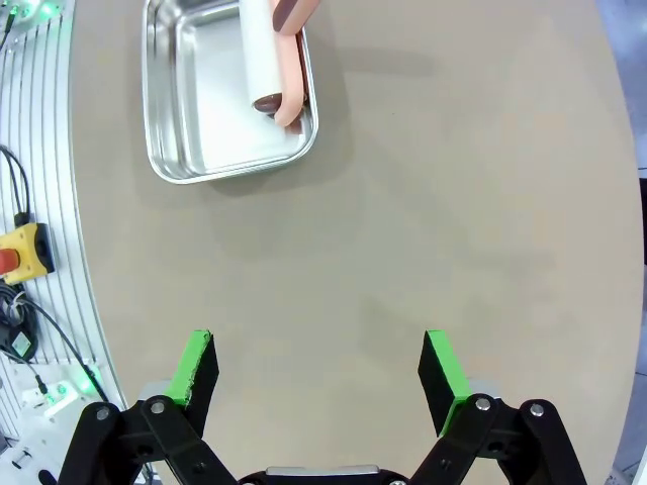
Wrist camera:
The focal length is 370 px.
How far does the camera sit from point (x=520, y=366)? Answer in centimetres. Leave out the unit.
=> 31.9
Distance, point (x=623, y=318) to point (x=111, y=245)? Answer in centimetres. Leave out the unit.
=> 55.0
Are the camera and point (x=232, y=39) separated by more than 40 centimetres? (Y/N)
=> N
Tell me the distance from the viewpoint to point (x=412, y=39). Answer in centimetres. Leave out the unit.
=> 28.7
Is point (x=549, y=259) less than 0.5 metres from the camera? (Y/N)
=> Y
